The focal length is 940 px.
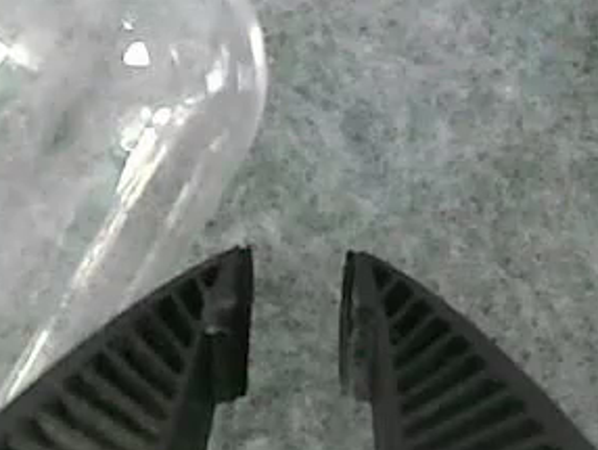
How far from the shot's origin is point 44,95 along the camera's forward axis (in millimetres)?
137

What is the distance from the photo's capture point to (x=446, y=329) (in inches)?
4.50

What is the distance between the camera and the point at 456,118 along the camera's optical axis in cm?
13.9

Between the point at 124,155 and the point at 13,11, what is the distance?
0.03 meters

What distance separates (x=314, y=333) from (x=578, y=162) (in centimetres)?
4.7

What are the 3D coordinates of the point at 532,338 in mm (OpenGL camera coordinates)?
(34, -17, -139)

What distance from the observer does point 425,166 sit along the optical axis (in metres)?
0.14

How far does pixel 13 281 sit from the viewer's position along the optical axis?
137 mm

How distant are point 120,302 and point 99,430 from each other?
4.5cm

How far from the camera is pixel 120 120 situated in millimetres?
138

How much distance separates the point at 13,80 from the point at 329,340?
5.9 centimetres

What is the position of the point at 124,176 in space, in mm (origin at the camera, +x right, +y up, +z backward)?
(-25, 7, -138)

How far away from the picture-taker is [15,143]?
137 millimetres

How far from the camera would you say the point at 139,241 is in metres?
0.14

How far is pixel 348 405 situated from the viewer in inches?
5.44

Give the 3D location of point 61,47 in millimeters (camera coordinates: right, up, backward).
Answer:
(-35, 26, -137)

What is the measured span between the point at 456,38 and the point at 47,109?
61 millimetres

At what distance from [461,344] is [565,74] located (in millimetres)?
50
